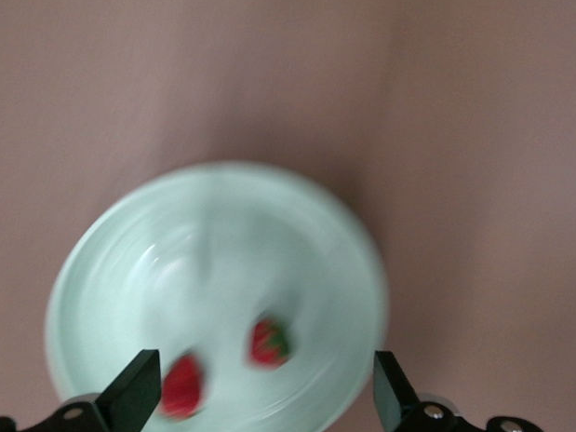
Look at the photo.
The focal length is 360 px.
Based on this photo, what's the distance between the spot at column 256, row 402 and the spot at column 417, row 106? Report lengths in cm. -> The distance is about 22.8 centimeters.
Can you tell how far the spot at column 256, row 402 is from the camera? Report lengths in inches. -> The depth is 9.7 inches.
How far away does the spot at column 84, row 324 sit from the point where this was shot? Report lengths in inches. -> Estimated at 8.3 inches.
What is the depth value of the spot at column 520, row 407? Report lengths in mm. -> It's 293 millimeters away.
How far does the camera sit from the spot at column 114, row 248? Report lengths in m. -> Looks like 0.209 meters.
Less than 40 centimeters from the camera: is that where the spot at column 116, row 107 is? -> Yes.
